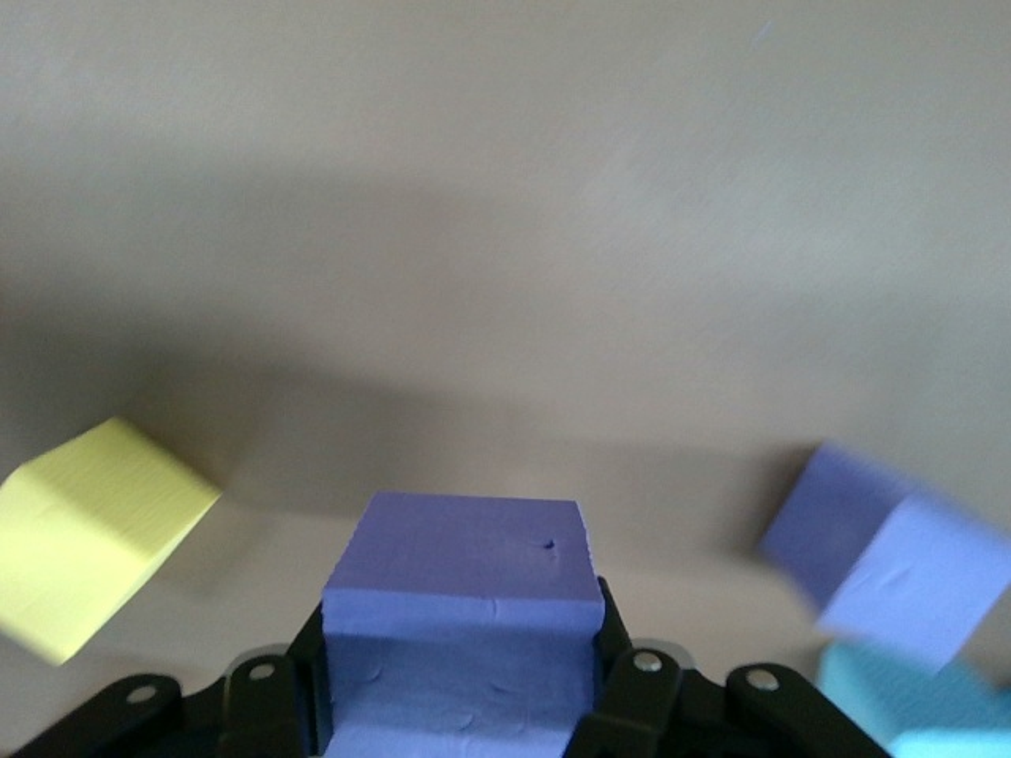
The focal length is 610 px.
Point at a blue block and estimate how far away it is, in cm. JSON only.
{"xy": [465, 604], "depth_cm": 12.7}
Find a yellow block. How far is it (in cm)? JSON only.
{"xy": [97, 512], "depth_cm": 24.1}
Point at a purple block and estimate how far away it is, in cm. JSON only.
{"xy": [901, 569], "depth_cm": 24.4}
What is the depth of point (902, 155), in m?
0.249
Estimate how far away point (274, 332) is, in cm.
27.0
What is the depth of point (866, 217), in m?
0.255
